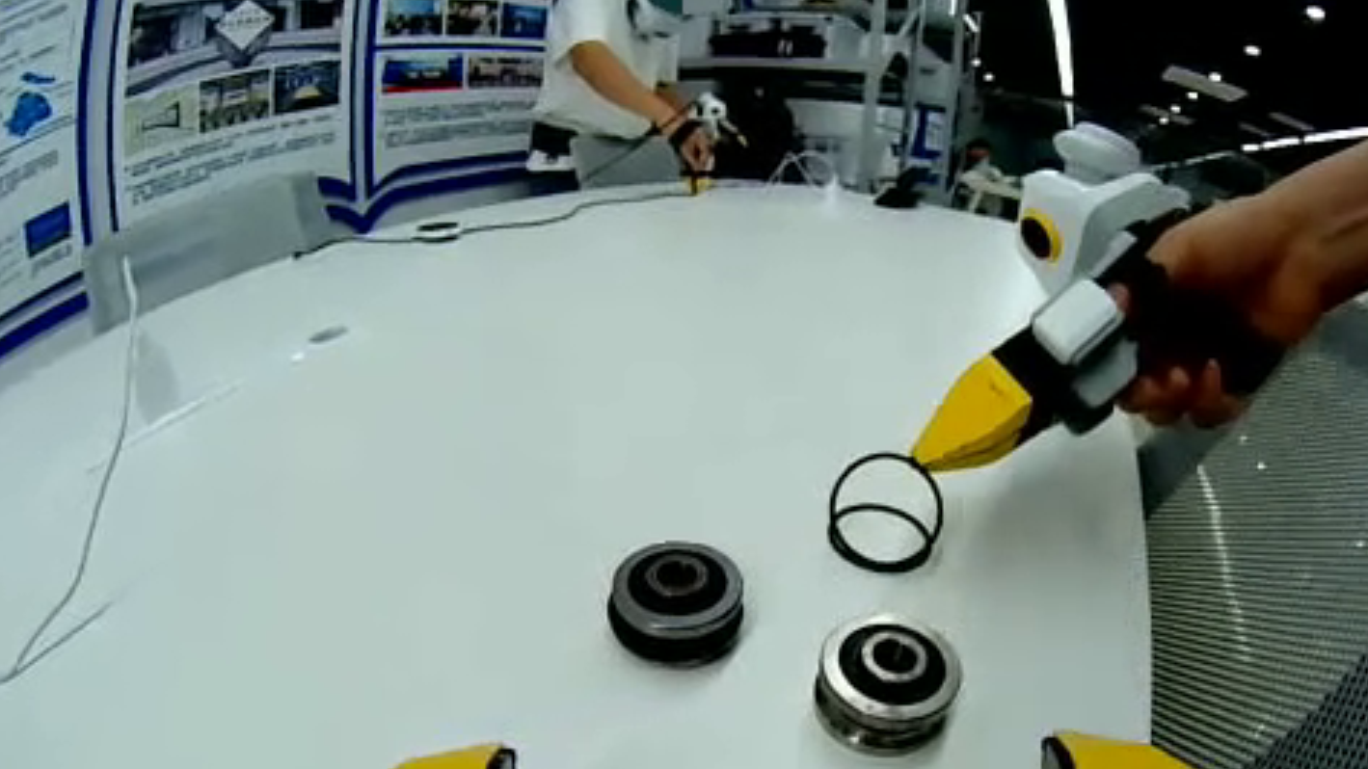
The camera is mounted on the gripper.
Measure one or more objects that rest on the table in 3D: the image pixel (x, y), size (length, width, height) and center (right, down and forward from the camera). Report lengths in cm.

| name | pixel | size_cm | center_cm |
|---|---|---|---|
| black pulley wheel | [886, 683] | [4.0, 3.4, 2.1] | [5.6, 8.7, 15.1] |
| black pulley wheel | [672, 602] | [4.1, 3.8, 2.2] | [-0.4, 7.0, 18.6] |

